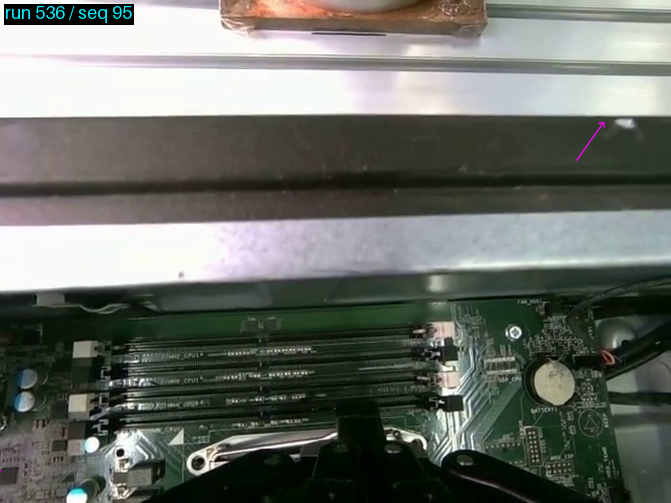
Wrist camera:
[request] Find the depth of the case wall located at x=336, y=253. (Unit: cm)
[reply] 4.5
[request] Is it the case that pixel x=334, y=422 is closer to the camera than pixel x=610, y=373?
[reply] yes
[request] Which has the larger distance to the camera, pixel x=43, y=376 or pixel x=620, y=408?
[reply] pixel x=620, y=408
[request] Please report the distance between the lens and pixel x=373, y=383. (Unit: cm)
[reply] 18.5
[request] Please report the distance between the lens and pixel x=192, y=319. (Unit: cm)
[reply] 18.5
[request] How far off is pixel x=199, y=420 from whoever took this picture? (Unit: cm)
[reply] 17.7
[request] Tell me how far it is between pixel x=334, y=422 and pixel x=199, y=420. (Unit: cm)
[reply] 5.8
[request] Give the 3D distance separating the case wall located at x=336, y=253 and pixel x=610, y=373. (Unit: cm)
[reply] 22.5
